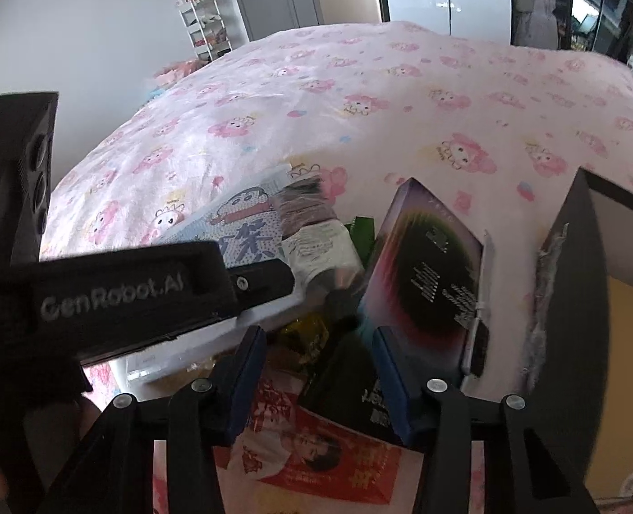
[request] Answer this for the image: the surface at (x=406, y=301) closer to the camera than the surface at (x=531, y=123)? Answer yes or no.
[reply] yes
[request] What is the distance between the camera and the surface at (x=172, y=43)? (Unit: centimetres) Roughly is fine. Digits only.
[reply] 155
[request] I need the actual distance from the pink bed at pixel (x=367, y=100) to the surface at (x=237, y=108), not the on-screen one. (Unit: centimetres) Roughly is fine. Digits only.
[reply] 25
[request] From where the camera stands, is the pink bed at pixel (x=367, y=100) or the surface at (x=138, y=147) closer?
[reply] pink bed at pixel (x=367, y=100)
